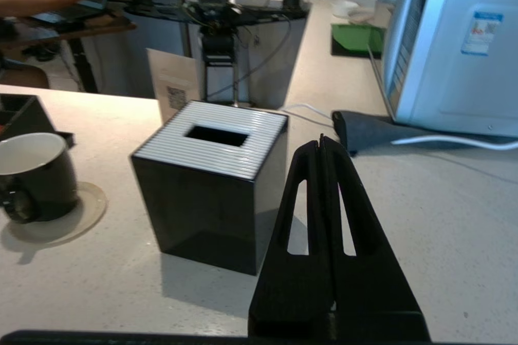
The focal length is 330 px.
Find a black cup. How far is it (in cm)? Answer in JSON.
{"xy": [29, 177], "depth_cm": 38.5}
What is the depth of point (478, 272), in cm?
40.8
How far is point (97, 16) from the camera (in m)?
1.331
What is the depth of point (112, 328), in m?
0.336
